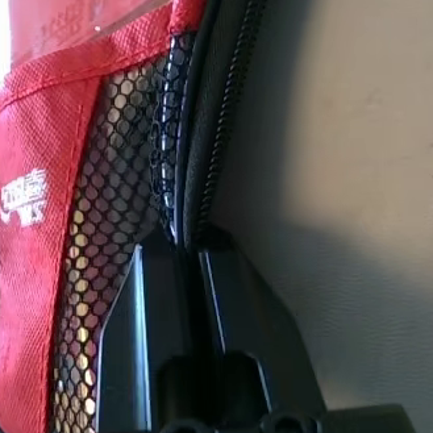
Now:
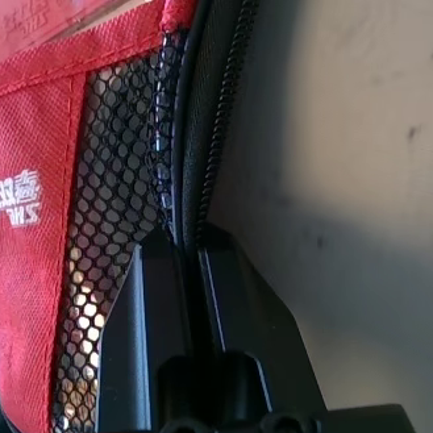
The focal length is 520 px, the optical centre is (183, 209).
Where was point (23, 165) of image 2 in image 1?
[33, 163]
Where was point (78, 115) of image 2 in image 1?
[88, 116]
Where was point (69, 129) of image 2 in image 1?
[78, 129]
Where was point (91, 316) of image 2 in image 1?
[86, 317]
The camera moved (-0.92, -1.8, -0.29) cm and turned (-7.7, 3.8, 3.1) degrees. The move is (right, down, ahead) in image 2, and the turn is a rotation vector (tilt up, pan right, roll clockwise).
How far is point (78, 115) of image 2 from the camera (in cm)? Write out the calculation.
In image 1: (88, 116)
Lens distortion: small
Corrected for the turn = (88, 116) rotated by (7.7, -3.8, -3.1) degrees = (41, 46)
Shift in y = 46 - 115 = -69 px
Pixels from centre = 46 - 209 = -163 px
Depth = (focal length * move down - pixels from centre * move ahead) / shift = (520 * (-1.8) - (-163) * (-0.29)) / (-69) = (-936 - 47.27) / (-69) = -983.27 / (-69) = 14.3 cm
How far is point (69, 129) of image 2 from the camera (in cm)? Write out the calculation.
In image 1: (78, 129)
Lens distortion: small
Corrected for the turn = (78, 129) rotated by (7.7, -3.8, -3.1) degrees = (31, 61)
Shift in y = 61 - 129 = -68 px
Pixels from centre = 61 - 209 = -148 px
Depth = (focal length * move down - pixels from centre * move ahead) / shift = (520 * (-1.8) - (-148) * (-0.29)) / (-68) = (-936 - 42.92) / (-68) = -978.92 / (-68) = 14.4 cm
